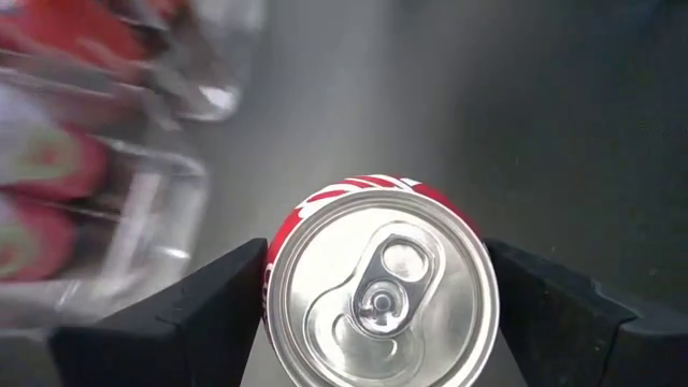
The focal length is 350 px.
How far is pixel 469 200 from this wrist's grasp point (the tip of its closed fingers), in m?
0.208

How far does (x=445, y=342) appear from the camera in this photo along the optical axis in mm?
80

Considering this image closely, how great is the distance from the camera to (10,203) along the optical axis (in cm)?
23.3

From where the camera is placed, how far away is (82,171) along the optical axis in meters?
0.269

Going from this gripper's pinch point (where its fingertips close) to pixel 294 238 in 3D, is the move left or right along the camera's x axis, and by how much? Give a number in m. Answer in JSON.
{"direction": "left", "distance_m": 0.023}

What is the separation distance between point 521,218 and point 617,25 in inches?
8.57

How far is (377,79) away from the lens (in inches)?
12.48

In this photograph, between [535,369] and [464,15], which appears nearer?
[535,369]

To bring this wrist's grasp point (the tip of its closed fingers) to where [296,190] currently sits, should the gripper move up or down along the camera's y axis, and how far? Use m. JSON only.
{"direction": "up", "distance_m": 0.025}

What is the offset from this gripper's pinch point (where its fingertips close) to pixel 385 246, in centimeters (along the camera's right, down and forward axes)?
(-0.1, -0.7, -2.7)

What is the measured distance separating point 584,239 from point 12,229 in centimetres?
42.4

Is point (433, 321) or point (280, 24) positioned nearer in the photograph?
point (433, 321)

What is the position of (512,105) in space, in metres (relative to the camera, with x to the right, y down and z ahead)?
(0.149, -0.083, 0.312)

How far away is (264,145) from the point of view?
0.304 metres

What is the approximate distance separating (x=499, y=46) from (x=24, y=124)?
0.377 m

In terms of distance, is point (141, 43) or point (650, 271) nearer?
point (650, 271)

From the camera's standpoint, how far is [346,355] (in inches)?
3.11

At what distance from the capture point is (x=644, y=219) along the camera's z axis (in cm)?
29.1

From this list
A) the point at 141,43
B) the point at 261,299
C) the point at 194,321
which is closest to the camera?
the point at 194,321

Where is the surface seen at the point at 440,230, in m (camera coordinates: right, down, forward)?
(0.022, 0.008, 0.084)

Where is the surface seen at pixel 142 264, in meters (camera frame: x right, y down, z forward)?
(-0.167, 0.055, 0.282)

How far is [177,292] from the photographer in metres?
0.071

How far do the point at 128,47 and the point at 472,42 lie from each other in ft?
1.020

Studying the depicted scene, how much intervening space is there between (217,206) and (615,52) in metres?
0.390

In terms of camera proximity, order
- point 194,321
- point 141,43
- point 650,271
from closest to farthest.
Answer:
point 194,321 → point 650,271 → point 141,43

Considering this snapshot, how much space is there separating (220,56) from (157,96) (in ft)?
0.222

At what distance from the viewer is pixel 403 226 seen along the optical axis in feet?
0.274
